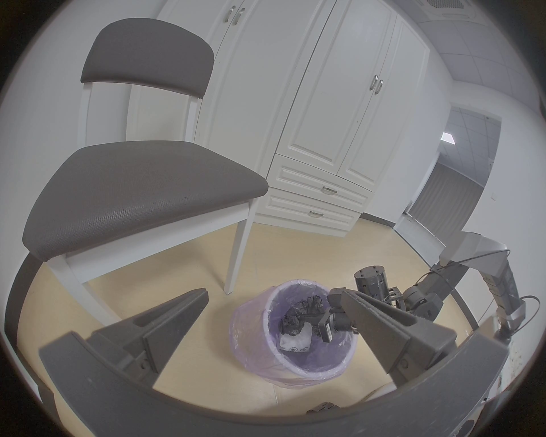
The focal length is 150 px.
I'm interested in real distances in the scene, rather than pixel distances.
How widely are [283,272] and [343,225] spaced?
0.677 metres

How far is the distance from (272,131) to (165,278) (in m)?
0.778

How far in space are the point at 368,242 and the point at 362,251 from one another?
0.279 metres

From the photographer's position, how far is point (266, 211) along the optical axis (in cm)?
90.7

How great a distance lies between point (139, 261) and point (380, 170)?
4.703ft

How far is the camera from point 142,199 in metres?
0.120

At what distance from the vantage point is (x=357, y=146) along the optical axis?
2.444 ft

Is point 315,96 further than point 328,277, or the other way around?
point 328,277

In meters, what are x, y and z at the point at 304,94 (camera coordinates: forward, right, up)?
(0.559, 0.150, 0.588)

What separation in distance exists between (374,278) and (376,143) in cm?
92.8

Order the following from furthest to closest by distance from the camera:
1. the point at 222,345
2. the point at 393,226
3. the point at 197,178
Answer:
1. the point at 393,226
2. the point at 222,345
3. the point at 197,178

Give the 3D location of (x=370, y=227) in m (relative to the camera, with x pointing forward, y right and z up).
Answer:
(1.691, 1.266, -0.107)

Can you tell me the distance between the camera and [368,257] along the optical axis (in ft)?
3.436

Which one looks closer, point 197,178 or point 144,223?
point 144,223

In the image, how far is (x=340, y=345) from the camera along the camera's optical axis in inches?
9.99

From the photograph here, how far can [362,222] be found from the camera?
172.5cm

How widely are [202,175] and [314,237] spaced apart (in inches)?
37.51

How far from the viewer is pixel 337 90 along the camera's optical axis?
0.553 meters

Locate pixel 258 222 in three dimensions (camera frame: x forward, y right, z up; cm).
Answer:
(96.0, -9.6, -2.2)

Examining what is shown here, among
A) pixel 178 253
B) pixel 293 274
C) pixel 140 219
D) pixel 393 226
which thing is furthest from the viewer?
pixel 393 226

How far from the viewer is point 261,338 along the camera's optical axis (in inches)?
8.94

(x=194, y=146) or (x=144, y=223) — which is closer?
(x=144, y=223)

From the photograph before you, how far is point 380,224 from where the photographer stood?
6.564ft
